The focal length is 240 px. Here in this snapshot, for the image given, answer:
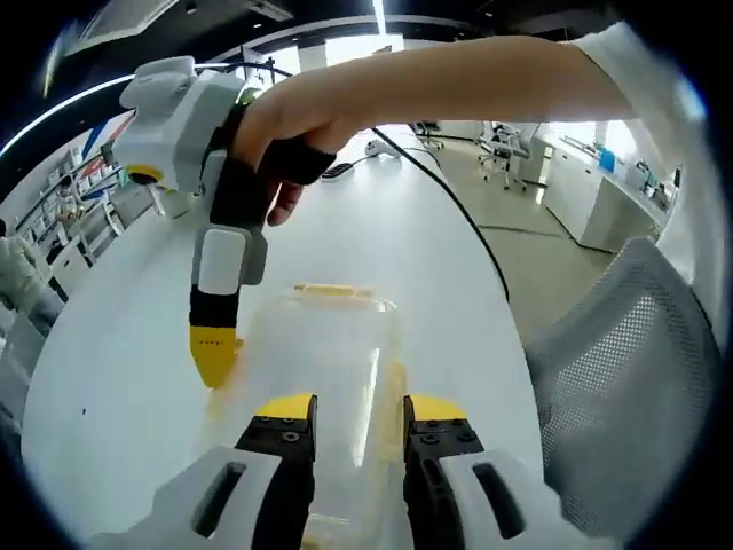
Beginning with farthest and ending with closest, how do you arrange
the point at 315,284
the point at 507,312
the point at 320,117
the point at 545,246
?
the point at 545,246 > the point at 315,284 > the point at 507,312 > the point at 320,117

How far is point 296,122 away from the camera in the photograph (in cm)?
9.6

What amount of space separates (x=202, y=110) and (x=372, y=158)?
0.72m

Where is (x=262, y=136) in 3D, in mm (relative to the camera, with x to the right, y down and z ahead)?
(-48, -69, 92)

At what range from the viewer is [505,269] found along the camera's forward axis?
1.48 m

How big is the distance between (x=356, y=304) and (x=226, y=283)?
0.19 meters

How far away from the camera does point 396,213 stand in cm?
42.1

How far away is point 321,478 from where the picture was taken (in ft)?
0.47

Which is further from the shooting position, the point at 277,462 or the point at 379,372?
the point at 379,372

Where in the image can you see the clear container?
(326, 356)

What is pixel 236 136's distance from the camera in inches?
3.36

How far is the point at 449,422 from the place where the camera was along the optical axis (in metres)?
0.08

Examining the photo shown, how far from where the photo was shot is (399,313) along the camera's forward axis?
10.23 inches

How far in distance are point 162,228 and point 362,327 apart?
70.2cm

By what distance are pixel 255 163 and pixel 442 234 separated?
0.32 m

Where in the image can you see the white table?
[125,356]

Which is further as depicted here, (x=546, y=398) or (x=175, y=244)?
(x=175, y=244)

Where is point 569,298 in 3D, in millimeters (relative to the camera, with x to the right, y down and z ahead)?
(1432, 113, 1242)

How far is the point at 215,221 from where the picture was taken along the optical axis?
89mm
